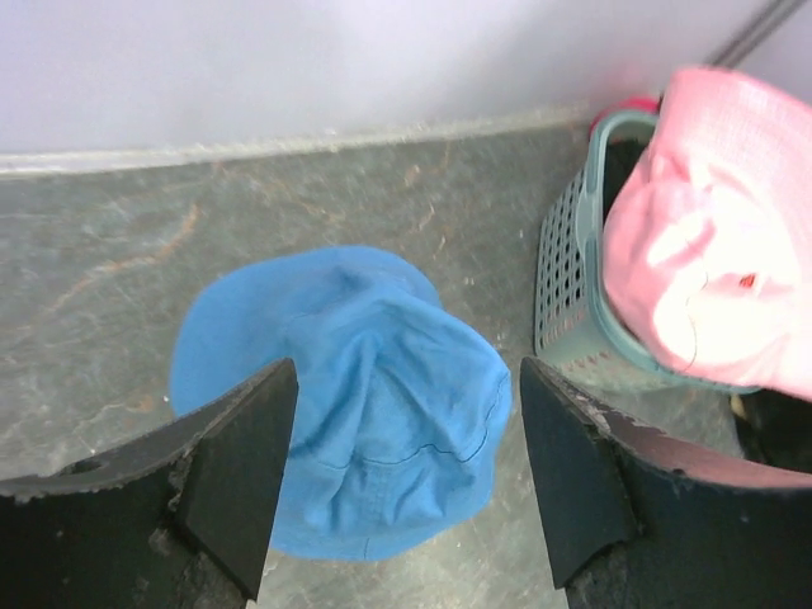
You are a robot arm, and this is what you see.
If a laser dot intended for the pink hat located at (708, 227) fell on the blue hat located at (404, 406), would the dot be off to the left or right of where it should be? -> Left.
If this photo were mirrored horizontally, on which side of the pink hat located at (708, 227) would the gripper appear, left or right? -> Right.
